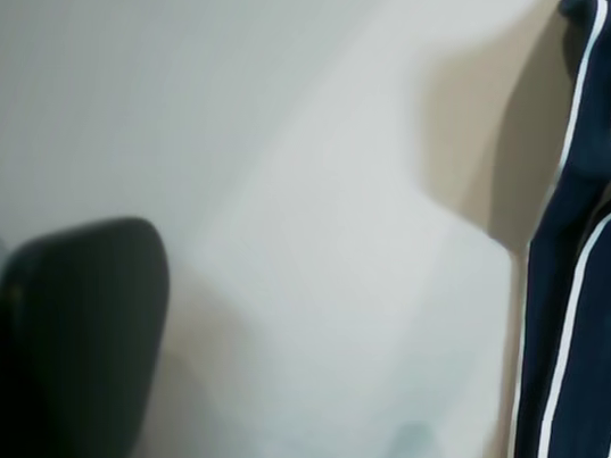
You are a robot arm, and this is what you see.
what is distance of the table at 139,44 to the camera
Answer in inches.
about 11.9 inches
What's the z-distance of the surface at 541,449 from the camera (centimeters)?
about 18.9 centimeters
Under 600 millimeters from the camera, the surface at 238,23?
yep
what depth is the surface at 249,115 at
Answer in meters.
about 0.274 meters
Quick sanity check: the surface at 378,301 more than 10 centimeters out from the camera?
yep
